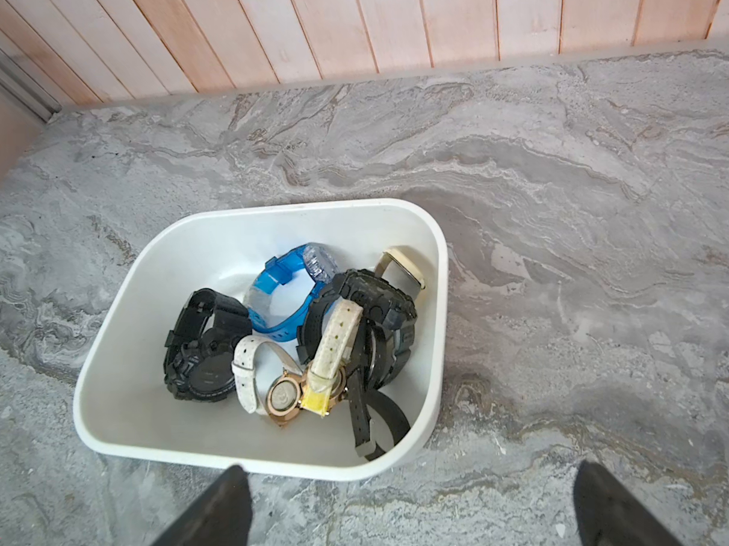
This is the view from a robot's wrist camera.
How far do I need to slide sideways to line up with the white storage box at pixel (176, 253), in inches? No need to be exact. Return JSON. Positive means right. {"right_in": -8}
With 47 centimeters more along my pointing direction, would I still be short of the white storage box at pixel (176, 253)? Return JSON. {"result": false}
